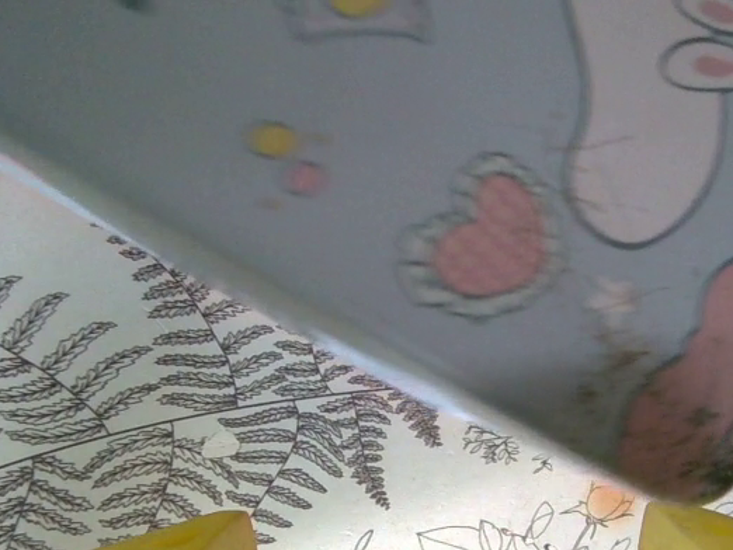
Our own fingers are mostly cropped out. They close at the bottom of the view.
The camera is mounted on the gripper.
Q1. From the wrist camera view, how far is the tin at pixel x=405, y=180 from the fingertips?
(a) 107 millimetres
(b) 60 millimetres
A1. (b) 60 millimetres

